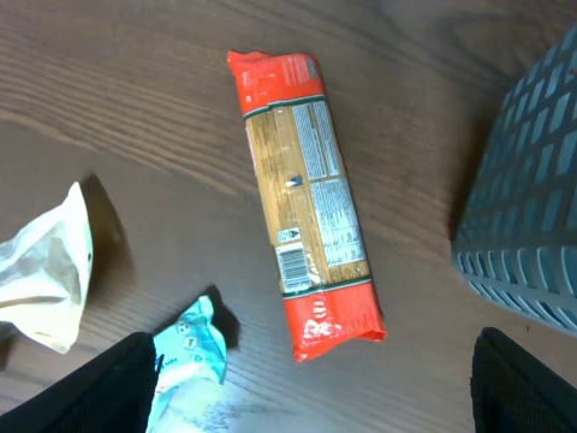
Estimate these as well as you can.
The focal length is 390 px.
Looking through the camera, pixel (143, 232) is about 0.396 meters away.
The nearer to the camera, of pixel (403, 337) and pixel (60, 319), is pixel (60, 319).
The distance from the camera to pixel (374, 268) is 0.398 meters.
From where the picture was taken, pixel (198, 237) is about 0.397 meters away.
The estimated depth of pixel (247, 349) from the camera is 0.386 meters.
